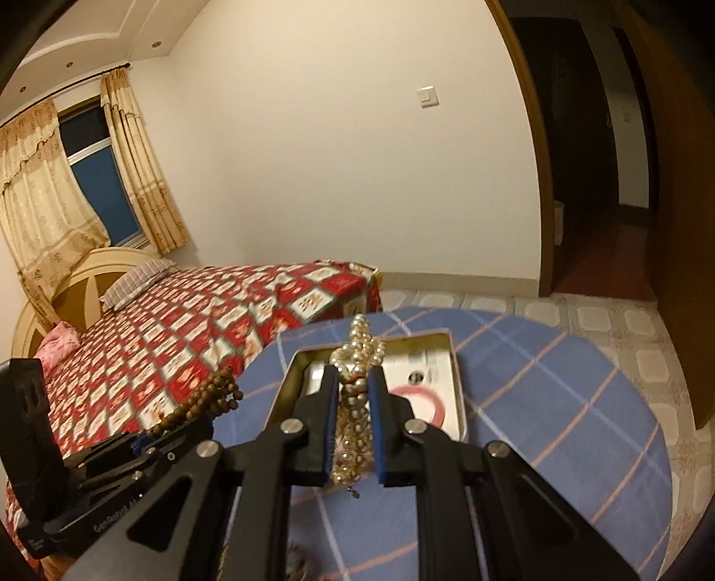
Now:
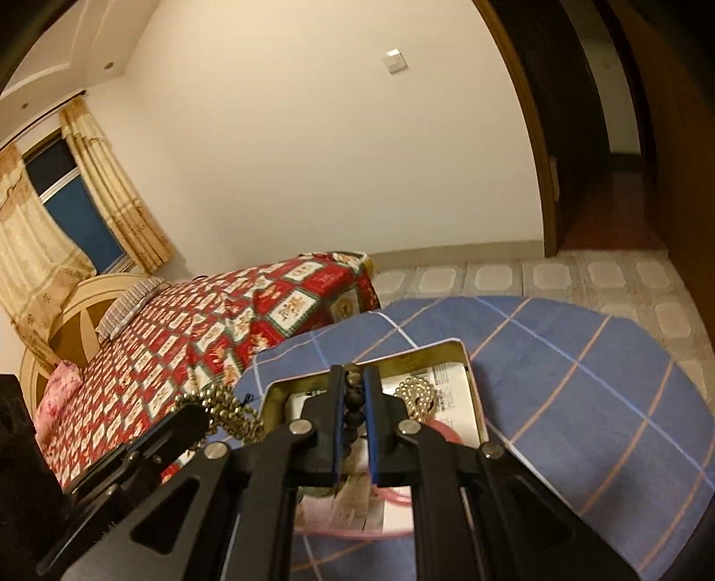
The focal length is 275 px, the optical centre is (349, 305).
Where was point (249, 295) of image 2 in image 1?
[270, 287]
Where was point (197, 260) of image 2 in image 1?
[209, 251]
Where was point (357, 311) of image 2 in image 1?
[365, 312]
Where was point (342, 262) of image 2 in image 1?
[357, 272]
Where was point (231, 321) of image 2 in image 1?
[254, 305]
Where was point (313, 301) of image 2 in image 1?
[330, 299]
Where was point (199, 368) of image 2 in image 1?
[220, 340]
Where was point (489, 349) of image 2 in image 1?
[472, 346]
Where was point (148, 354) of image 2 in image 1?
[159, 327]
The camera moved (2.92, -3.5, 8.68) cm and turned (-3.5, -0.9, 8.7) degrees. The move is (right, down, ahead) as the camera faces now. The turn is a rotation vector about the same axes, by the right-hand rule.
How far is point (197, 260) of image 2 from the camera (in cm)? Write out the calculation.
In image 1: (209, 251)
Lens distortion: too large to triangulate
Depth by eye ≈ 210.7 cm
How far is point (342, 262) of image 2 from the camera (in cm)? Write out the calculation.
In image 1: (357, 272)
Lens distortion: small
Corrected for the turn = (357, 272) rotated by (3.5, 0.9, -8.7) degrees = (355, 254)
Disparity in x = 355 − 342 = 13 px
Pixels from centre = 355 − 349 = 6 px
Depth = (focal length × move right − pixels from centre × move ahead) / disparity = (275 × 2.92 − 6 × 8.68) / 13 = (803 − 52.08) / 13 = 750.92 / 13 = 57.8 cm
